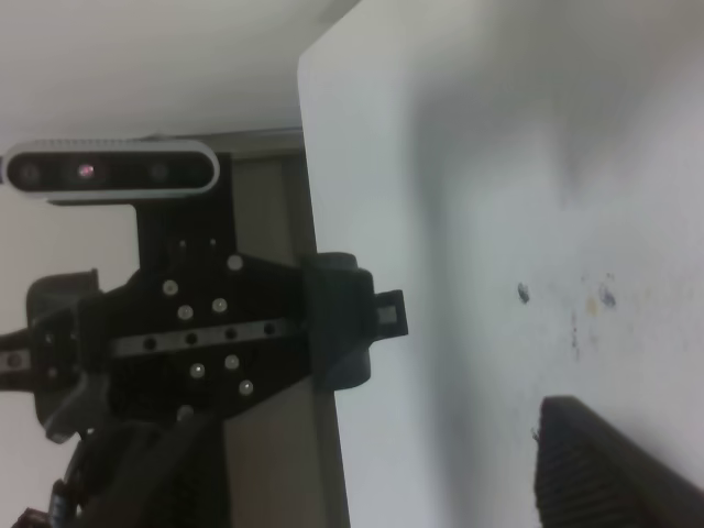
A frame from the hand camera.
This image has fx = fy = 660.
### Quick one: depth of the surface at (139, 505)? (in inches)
3.4

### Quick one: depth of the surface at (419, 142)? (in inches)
17.8

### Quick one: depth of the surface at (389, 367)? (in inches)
22.3

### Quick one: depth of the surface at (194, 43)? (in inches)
22.9

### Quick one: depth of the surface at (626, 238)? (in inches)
11.3

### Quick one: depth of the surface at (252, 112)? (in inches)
32.2

